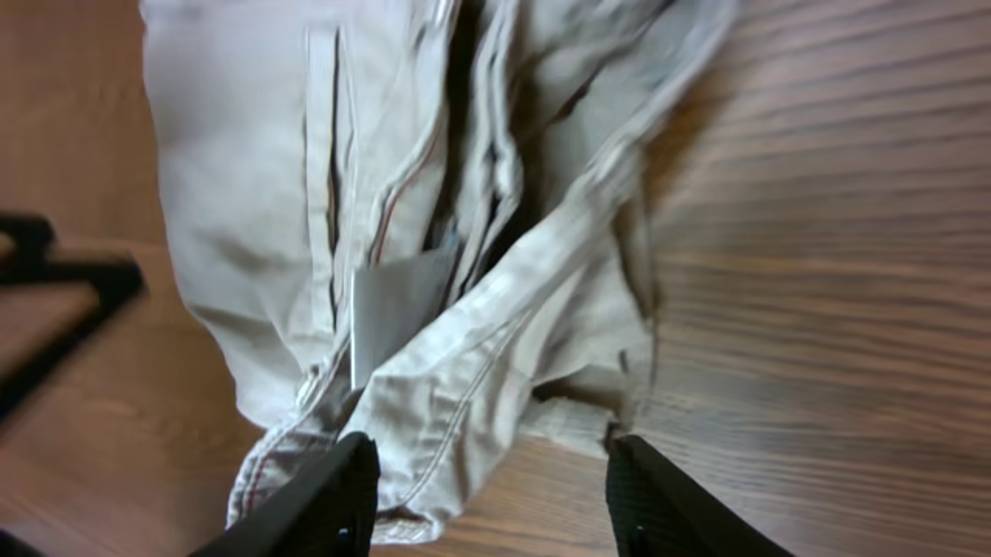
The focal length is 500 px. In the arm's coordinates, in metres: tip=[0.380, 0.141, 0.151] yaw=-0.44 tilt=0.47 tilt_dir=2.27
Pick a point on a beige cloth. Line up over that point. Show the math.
Beige cloth: at (321, 164)
Going straight down, the gripper lands at: (631, 285)
Offset right in the picture: about -0.133 m
Offset up in the picture: about 0.051 m
Picture right, in the arm's axes = (cos(yaw), sin(yaw)) = (cos(-0.44), sin(-0.44)) = (0.905, -0.426)
Picture up, in the arm's axes = (-sin(yaw), cos(yaw)) = (0.426, 0.905)
Move = offset right * picture right + offset up * picture up = -0.133 * (0.905, -0.426) + 0.051 * (0.426, 0.905) = (-0.099, 0.103) m
Target = tip + move = (0.380, 0.141) + (-0.099, 0.103) = (0.281, 0.244) m
Distance to move = sqrt((-0.099)^2 + 0.103^2) = 0.143 m
Lined up to begin with (within 0.02 m)? 0.143 >= 0.02, so no
